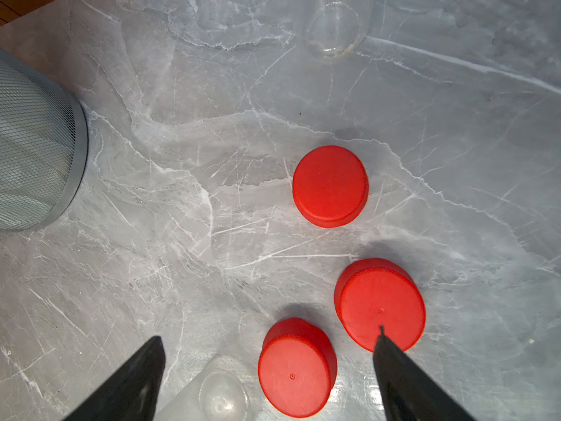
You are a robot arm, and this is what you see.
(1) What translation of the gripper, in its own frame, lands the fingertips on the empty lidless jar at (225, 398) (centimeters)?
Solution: left by 4.7; down by 19.0; forward by 8.3
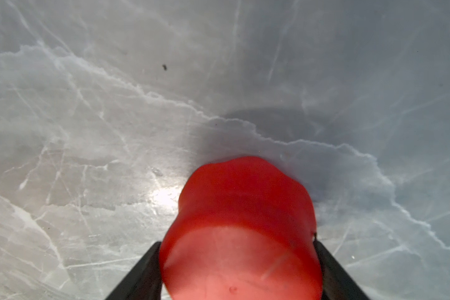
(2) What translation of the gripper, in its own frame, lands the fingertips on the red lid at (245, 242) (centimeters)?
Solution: right by 0.2; up by 2.4; back by 1.3
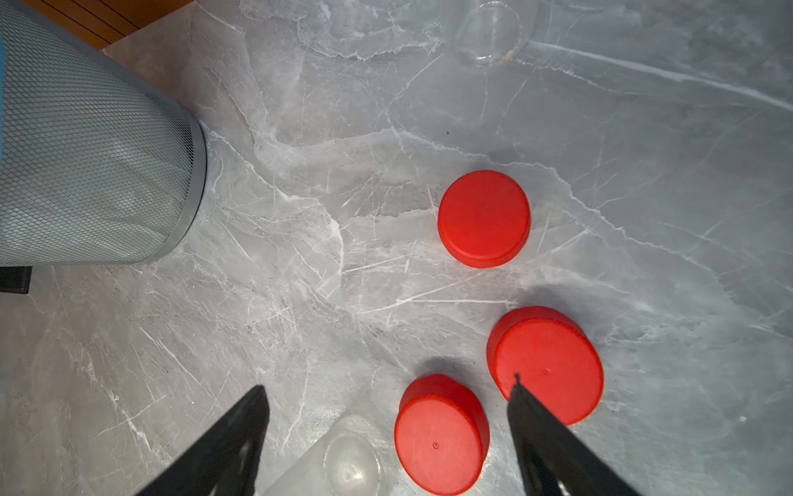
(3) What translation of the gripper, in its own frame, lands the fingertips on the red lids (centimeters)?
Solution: right by 7.0; up by 1.0; forward by 13.0
